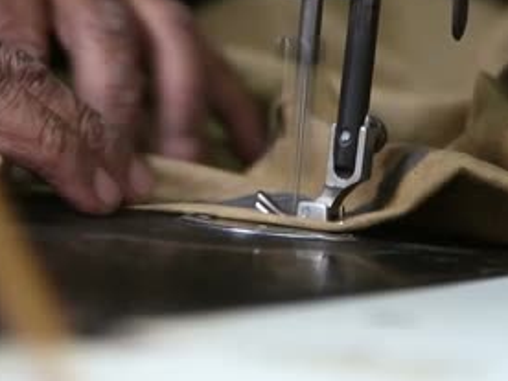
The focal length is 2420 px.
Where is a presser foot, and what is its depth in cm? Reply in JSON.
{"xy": [339, 181], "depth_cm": 58.1}
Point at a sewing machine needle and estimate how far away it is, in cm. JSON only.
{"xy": [306, 80], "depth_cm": 60.5}
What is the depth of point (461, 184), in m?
0.577
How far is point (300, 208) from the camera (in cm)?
58.2
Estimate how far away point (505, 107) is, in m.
0.619
